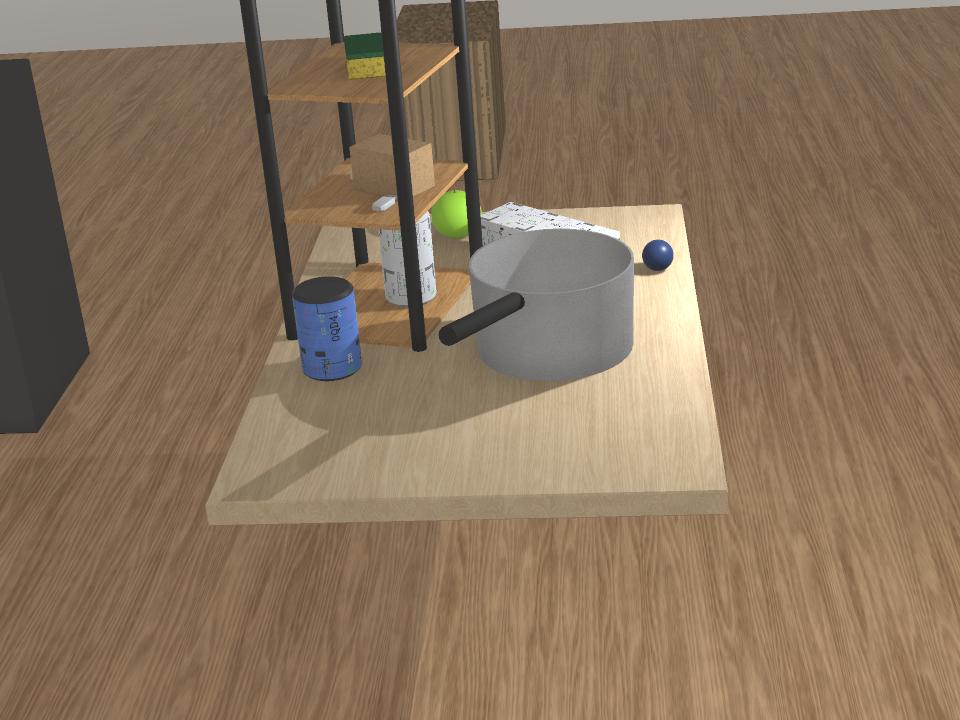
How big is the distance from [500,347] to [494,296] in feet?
0.22

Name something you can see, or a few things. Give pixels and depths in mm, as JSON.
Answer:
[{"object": "sponge", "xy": [364, 56], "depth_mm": 1788}, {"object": "can", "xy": [327, 328], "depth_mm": 1765}]

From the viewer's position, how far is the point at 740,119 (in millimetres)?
5093

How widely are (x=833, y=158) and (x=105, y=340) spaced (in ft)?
7.63

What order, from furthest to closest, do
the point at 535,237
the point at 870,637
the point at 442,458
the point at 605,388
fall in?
the point at 870,637 > the point at 535,237 > the point at 605,388 > the point at 442,458

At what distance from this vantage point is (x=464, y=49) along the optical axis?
1909 millimetres

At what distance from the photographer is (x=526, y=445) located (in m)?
1.63

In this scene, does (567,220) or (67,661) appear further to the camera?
(67,661)

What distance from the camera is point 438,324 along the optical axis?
192.4 centimetres

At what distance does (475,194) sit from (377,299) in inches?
7.62

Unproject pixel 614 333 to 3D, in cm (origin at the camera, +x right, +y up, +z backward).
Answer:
(16.0, 3.2, -176.5)

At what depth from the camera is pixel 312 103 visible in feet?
18.38

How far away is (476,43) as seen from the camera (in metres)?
4.52

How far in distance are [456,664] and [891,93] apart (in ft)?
11.15

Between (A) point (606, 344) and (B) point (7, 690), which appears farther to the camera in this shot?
(B) point (7, 690)

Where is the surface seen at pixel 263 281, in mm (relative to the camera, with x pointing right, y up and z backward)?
(-600, 218, -4112)

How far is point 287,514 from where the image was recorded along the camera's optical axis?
1.57m

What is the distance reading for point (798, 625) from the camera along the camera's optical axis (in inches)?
102.10
